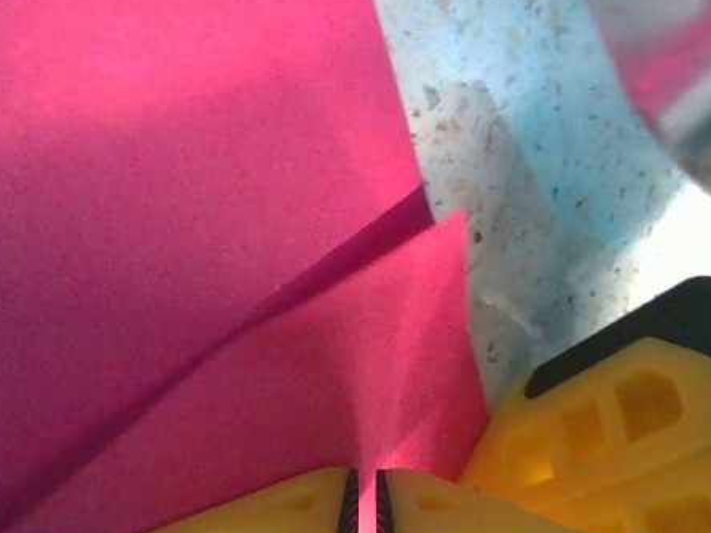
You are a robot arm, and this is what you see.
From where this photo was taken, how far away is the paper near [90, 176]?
Approximately 63 mm.
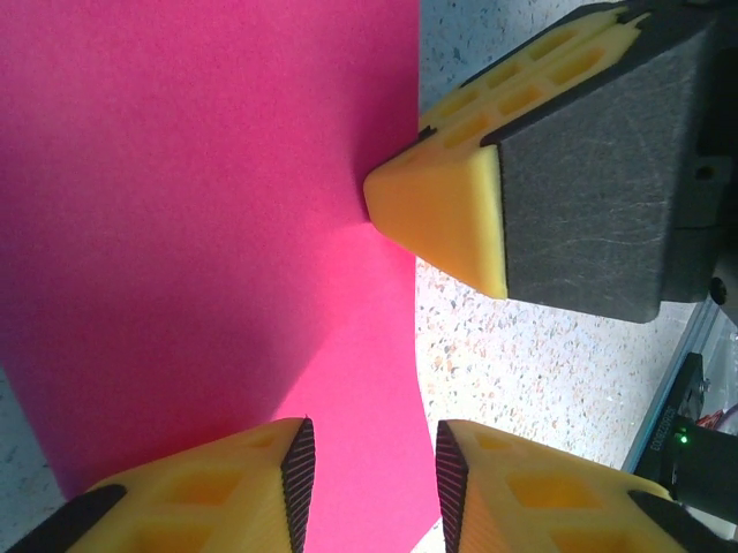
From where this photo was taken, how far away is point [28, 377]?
Approximately 77 mm.
